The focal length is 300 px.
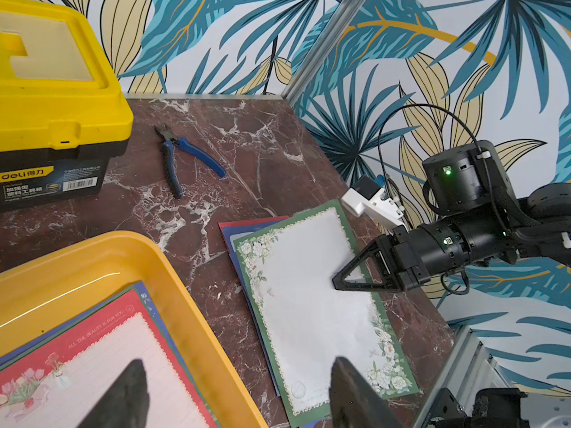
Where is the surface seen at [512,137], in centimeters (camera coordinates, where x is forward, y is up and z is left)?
(66.2, 14.3, -43.2)

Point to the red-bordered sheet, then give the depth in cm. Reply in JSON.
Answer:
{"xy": [97, 365], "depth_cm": 30.9}

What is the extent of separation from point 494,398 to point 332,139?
24.71 inches

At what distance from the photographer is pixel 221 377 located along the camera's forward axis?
0.341 m

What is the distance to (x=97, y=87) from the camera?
28.5cm

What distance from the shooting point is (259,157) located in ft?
2.225

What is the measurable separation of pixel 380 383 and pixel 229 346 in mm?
192

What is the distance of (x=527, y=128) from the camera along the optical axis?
2.120ft

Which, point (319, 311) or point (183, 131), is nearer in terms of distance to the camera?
point (319, 311)

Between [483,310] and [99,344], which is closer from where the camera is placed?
[99,344]

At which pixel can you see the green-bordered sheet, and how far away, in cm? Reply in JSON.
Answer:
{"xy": [311, 304], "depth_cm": 42.8}

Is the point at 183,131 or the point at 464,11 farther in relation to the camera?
the point at 464,11

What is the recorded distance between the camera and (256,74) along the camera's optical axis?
783 millimetres

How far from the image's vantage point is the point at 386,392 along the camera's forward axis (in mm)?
396

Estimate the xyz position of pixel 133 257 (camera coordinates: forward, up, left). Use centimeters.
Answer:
(35.7, -5.1, 19.2)

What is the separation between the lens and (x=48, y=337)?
11.53 inches

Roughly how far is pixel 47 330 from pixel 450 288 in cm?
81.7

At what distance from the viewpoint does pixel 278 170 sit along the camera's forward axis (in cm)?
69.4

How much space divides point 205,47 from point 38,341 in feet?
1.866
